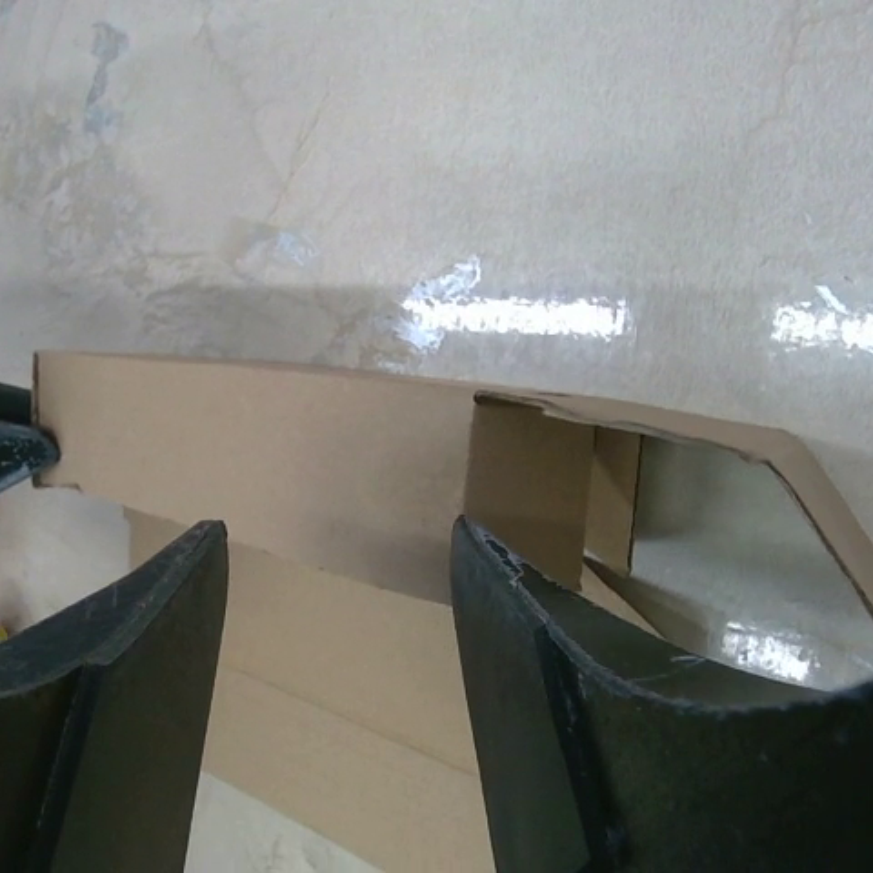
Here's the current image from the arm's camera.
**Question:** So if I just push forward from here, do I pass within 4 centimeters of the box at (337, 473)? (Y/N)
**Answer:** Y.

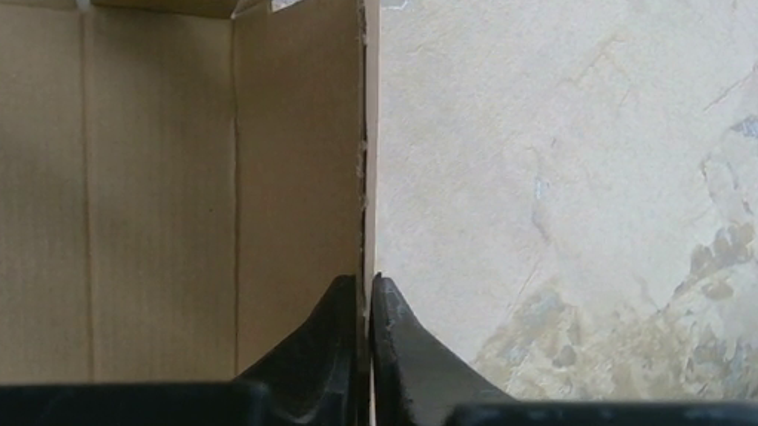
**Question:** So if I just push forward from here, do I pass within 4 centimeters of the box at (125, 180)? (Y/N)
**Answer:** N.

